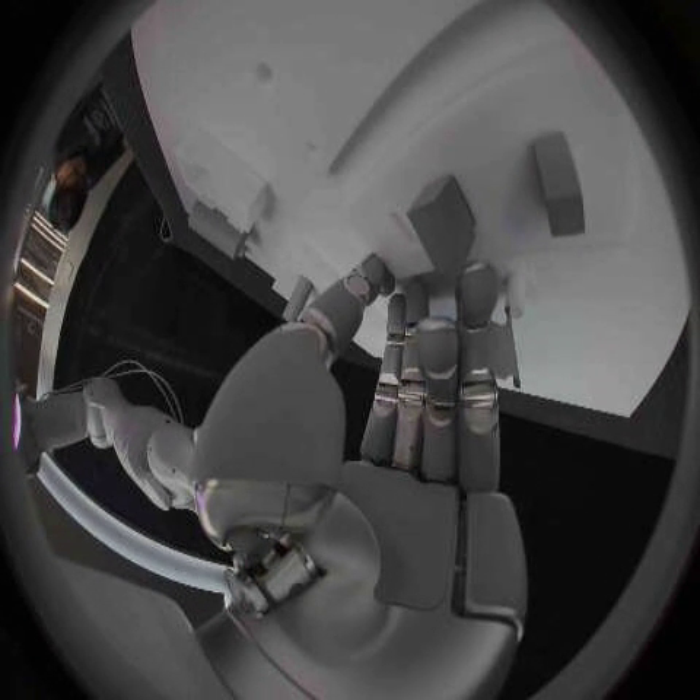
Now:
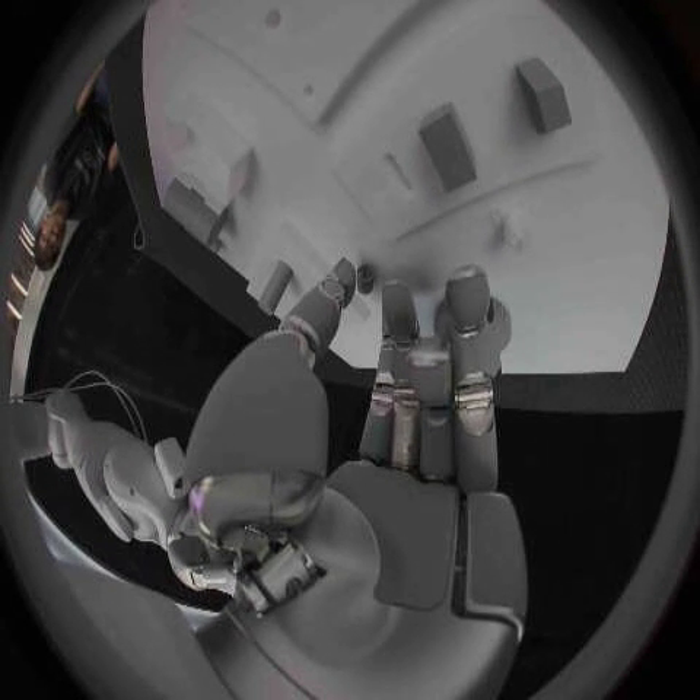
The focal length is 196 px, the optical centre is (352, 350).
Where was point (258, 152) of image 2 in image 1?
[274, 187]
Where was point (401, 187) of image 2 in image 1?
[410, 238]
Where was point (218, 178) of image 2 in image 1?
[238, 211]
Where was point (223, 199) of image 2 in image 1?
[245, 225]
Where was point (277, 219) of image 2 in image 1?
[298, 240]
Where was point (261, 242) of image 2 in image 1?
[285, 254]
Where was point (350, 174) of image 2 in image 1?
[362, 218]
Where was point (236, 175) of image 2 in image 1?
[256, 208]
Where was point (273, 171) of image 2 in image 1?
[290, 203]
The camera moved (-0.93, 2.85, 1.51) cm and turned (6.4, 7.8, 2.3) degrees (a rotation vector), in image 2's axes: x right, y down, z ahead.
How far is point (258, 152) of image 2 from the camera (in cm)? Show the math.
Match in image 1: (274, 187)
Lens distortion: too large to triangulate
Estimated depth ≈ 9.2 cm
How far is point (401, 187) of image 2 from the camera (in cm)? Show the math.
Match in image 1: (410, 238)
Lens distortion: too large to triangulate
Estimated depth ≈ 8.1 cm
